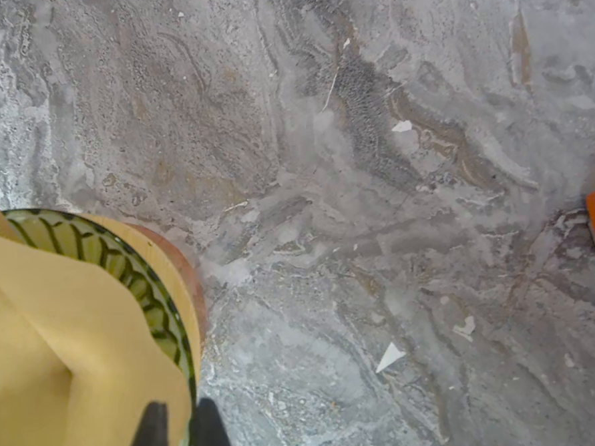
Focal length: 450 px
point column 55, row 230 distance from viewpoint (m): 0.113
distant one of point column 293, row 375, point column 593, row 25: point column 593, row 25
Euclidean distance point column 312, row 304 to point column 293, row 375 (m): 0.040
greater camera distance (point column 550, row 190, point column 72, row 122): point column 550, row 190
